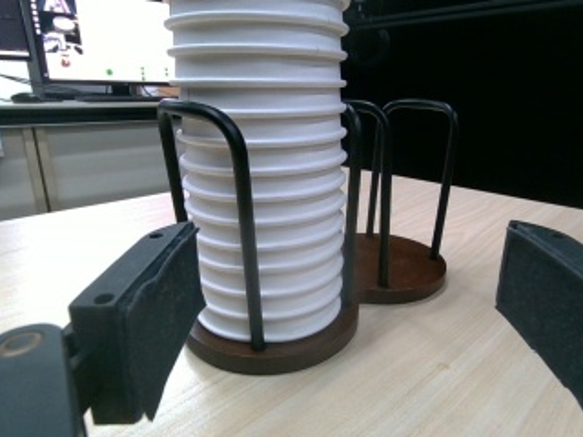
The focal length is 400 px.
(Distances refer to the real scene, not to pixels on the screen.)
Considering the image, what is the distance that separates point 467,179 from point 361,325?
89.0 centimetres

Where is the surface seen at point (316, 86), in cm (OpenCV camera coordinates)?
(1.1, -5.8, 17.3)

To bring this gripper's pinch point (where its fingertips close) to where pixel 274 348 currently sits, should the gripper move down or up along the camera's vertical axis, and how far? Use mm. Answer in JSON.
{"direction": "down", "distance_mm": 59}

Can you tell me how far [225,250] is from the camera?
193 mm

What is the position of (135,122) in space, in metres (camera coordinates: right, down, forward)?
(-0.580, -0.357, 1.503)

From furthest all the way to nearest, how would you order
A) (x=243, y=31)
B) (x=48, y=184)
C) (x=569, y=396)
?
(x=48, y=184) > (x=569, y=396) > (x=243, y=31)

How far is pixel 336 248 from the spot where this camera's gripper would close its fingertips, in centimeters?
9.8

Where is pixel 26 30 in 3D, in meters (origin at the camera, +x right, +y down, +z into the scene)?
(-0.951, -0.678, 1.459)

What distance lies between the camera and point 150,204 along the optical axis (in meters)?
0.504

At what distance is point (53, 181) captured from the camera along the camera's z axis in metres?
1.373

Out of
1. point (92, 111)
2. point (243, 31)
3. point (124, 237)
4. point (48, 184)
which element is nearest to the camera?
point (243, 31)

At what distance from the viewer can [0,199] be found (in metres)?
1.285

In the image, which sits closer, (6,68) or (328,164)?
(328,164)

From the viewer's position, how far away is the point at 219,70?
0.166 m

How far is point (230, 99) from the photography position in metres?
0.168

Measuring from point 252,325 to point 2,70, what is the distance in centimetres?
177.6

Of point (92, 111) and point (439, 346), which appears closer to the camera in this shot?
point (439, 346)

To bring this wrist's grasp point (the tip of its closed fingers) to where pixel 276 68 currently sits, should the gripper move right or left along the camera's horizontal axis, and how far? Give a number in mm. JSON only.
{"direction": "left", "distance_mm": 21}

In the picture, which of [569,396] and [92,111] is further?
[92,111]

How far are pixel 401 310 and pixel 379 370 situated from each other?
6.2 centimetres

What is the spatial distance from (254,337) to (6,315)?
16.9cm

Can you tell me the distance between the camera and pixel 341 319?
0.744ft

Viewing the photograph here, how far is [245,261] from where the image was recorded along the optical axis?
0.180 m

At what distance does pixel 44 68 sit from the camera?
4.958 ft

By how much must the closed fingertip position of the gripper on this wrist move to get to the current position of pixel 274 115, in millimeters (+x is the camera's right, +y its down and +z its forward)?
(-22, -51, 55)

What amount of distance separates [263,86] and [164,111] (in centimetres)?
4.9

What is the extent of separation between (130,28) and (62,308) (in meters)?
1.708
